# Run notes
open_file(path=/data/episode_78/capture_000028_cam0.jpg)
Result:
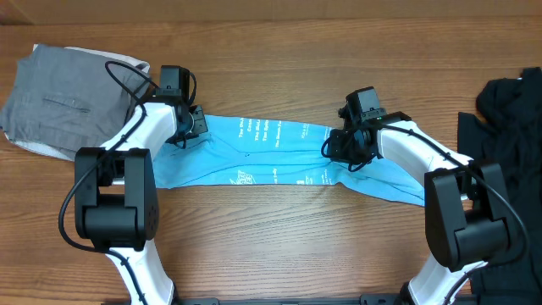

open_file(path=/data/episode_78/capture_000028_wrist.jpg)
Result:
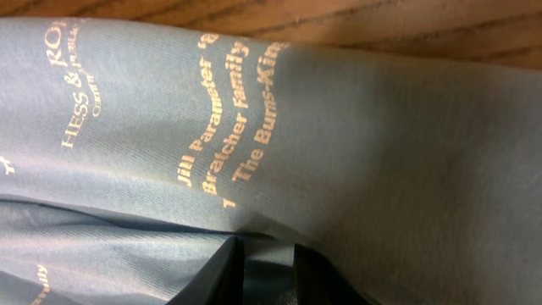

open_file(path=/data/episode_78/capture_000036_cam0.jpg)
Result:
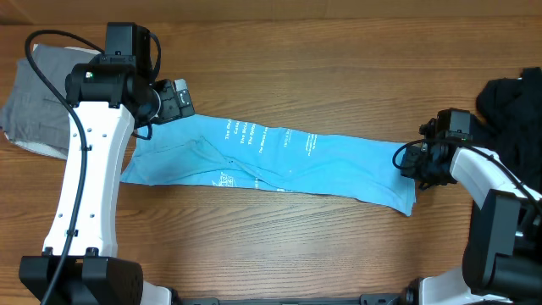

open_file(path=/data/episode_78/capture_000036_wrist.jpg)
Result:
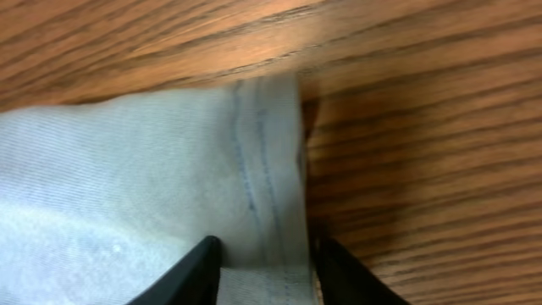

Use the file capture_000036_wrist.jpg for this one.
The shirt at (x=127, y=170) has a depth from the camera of 9 centimetres.
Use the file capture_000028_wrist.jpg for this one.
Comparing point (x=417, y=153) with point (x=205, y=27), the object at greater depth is point (x=205, y=27).
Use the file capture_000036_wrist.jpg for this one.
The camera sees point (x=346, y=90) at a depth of 9 centimetres.
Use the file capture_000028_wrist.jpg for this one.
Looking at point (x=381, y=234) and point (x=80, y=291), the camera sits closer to point (x=381, y=234).
